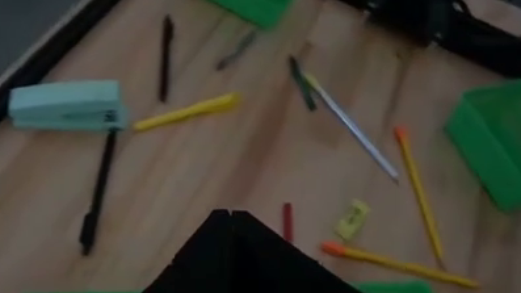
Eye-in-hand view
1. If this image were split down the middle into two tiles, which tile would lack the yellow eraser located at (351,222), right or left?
Left.
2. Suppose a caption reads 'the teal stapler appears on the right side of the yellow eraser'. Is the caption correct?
No.
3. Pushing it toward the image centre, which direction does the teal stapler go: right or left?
Right.
